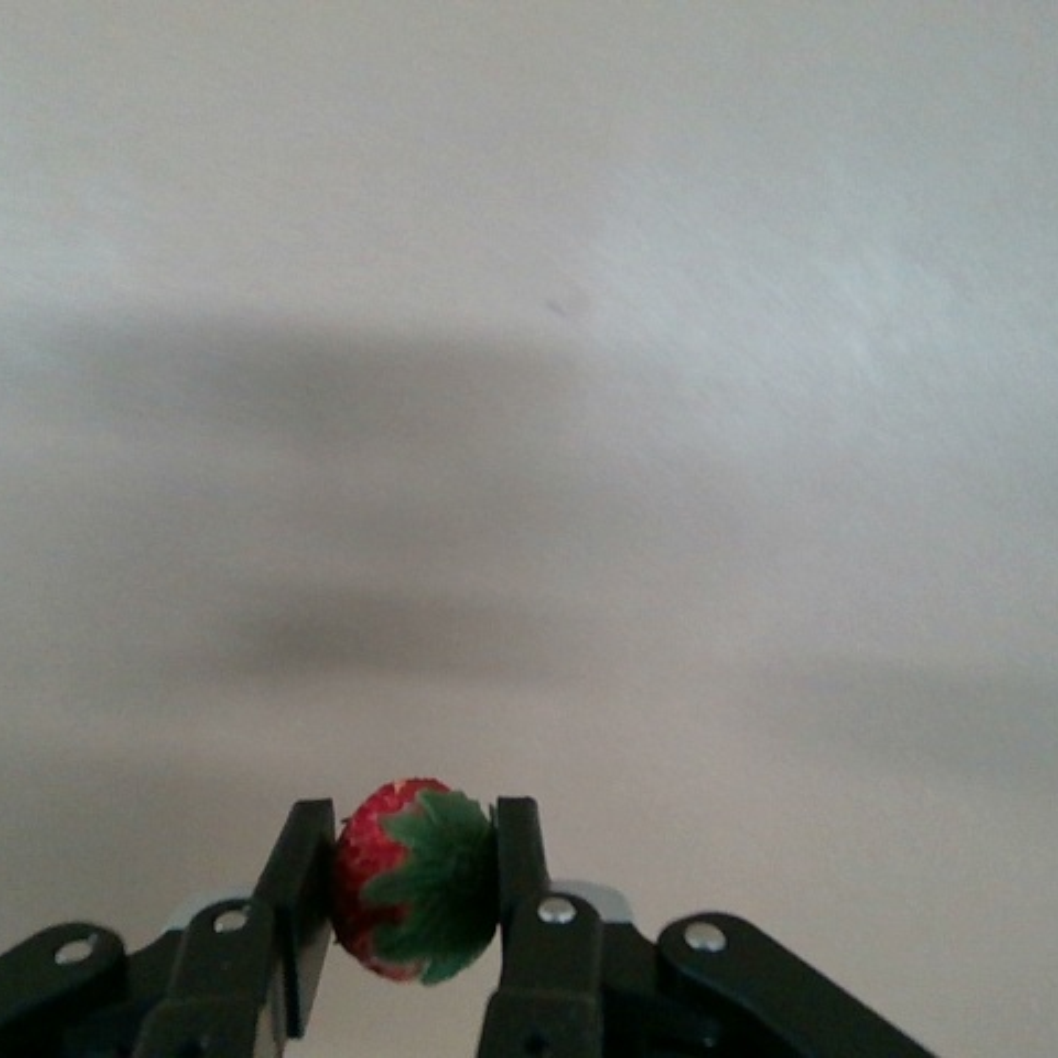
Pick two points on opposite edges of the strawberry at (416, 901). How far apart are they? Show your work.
Physical size ≈ 3.3 cm
Edges: (416, 779), (416, 981)
Size in pixels = 981 − 779 = 202 px
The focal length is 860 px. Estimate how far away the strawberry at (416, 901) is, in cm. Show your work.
Depth = focal length × physical size / size in pixels = 860 × 3.3 / 202 = 14.0 cm
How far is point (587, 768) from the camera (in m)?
0.297
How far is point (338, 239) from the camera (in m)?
0.269
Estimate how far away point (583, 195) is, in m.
0.258
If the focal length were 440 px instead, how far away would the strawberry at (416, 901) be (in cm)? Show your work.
Depth = focal length × physical size / size in pixels = 440 × 3.3 / 202 = 7.2 cm
